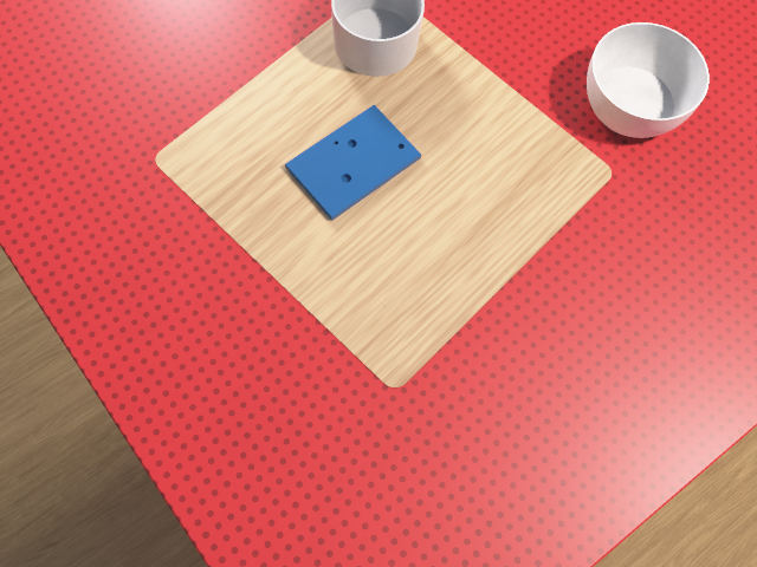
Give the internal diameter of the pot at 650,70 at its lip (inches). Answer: 5 inches.
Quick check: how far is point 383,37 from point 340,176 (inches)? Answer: 8 inches.
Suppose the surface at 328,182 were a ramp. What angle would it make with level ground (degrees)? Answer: 0 deg.
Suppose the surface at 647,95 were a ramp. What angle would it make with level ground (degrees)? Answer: 0 deg.
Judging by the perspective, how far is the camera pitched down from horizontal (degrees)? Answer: 68 deg.
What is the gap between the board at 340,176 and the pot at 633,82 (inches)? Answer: 8 inches.
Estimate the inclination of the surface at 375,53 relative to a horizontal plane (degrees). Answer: 89 deg.
